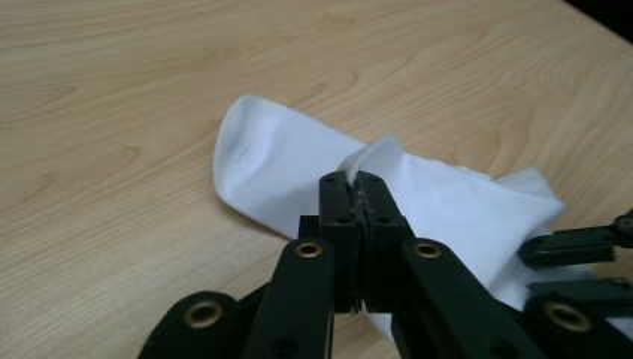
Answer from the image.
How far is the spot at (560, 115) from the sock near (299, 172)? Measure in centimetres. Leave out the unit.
23.8

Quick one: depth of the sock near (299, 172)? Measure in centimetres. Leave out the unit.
19.1

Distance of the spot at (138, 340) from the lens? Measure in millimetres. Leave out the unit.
138

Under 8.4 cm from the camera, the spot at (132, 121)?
No.

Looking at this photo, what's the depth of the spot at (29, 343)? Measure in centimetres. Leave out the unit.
13.2

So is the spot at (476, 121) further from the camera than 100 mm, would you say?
Yes.

